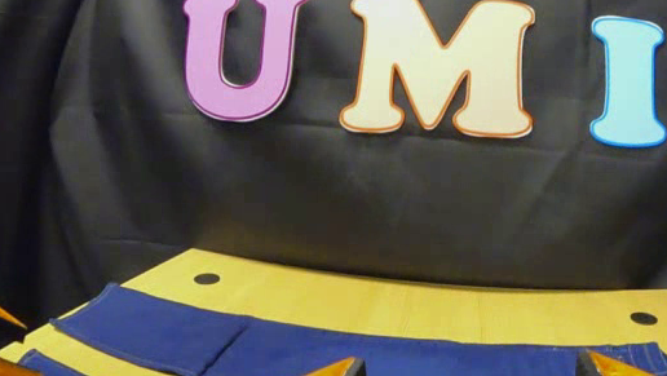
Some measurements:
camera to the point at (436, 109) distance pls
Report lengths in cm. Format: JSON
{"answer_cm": 69.8}
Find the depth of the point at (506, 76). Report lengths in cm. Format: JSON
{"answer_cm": 66.0}
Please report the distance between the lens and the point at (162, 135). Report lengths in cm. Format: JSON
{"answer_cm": 84.1}
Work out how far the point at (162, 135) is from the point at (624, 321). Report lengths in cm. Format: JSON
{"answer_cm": 99.6}
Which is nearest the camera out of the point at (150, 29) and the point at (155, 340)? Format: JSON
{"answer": "point at (155, 340)"}
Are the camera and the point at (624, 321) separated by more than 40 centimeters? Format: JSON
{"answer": true}
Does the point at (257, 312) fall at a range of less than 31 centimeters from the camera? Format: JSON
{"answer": false}
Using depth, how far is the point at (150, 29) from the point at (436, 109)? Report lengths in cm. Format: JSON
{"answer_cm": 65.1}
